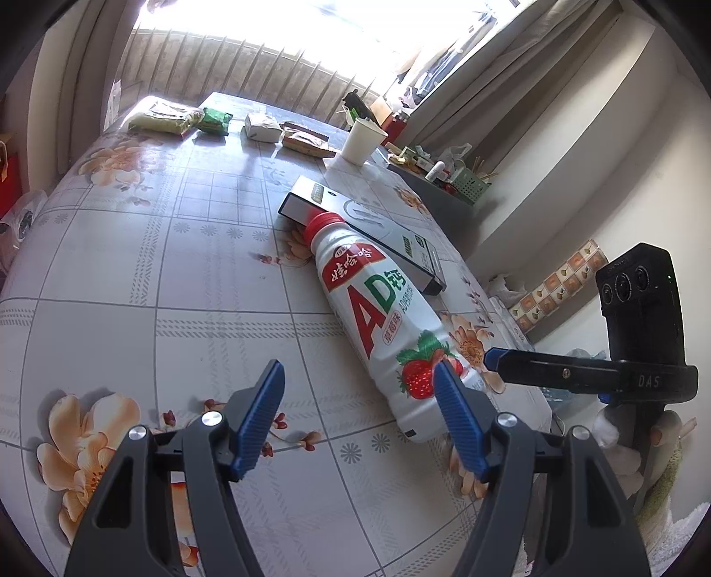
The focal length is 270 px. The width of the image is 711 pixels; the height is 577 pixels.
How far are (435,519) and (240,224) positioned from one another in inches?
11.81

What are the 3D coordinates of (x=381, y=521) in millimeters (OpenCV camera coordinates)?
(17, 143, 132)

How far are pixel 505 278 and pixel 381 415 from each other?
1812 millimetres

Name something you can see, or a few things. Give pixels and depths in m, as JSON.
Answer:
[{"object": "floral plastic tablecloth", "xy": [133, 284], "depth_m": 0.143}]

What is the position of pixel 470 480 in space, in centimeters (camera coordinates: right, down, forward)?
(9.9, 15.6, 18.2)

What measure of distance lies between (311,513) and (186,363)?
4.54 inches

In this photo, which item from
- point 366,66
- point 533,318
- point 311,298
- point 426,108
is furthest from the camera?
point 366,66

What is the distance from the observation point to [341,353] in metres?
0.206

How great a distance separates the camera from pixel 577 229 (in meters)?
1.318

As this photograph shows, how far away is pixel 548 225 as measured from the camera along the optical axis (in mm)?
1331

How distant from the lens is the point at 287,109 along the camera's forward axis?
172.1 centimetres

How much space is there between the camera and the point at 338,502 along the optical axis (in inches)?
5.15

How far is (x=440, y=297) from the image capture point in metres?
0.336

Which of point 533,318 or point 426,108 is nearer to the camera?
point 426,108

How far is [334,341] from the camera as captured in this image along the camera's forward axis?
0.211m

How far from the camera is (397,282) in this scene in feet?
0.626

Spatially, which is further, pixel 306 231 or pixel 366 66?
pixel 366 66

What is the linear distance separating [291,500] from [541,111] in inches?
69.48
